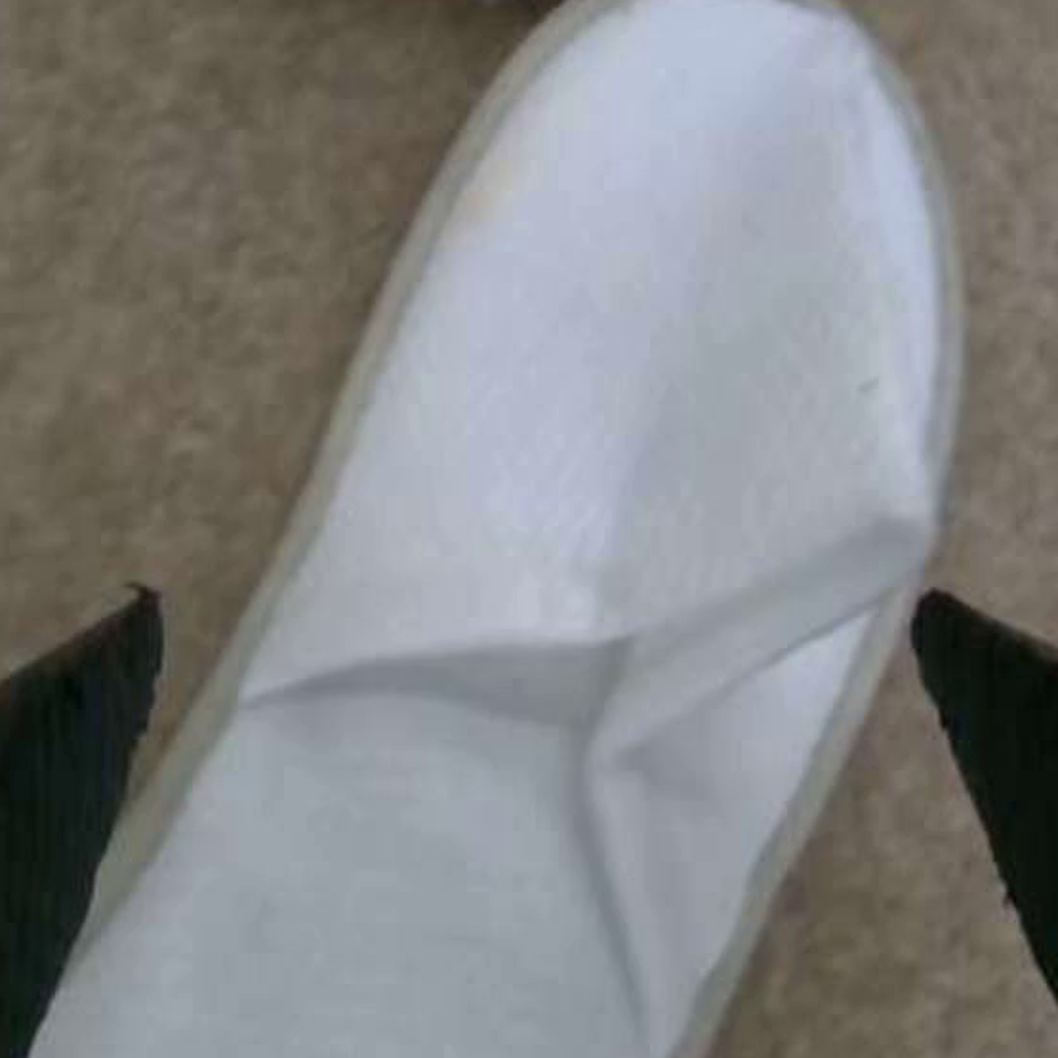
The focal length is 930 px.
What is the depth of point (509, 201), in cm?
17.4
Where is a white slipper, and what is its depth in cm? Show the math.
Location: (445, 868)
Edge pixels: (258, 595), (790, 857)
Size in the image = sqrt((790 - 258)^2 + (857 - 595)^2) = 593 px
Real size: about 9.9 cm
Depth = focal length * real size / size in the image = 930 * 9.9 / 593 = 15.5 cm
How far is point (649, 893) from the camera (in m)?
0.15
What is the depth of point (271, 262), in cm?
19.0
